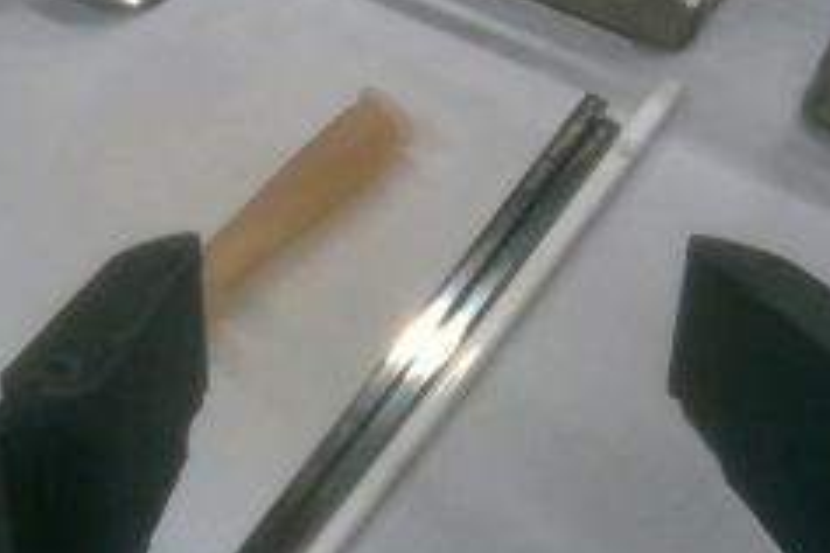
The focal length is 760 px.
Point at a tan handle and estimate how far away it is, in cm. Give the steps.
Position in the image: (348, 152)
Edge pixels: (273, 177), (313, 221)
Size in the image = sqrt((313 - 273)**2 + (221 - 177)**2) = 59 px
Actual size ~ 1.6 cm
Depth = focal length * actual size / size in the image = 760 * 1.6 / 59 = 20.6 cm
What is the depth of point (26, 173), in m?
0.236
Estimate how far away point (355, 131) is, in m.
0.209
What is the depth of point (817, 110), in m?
0.205
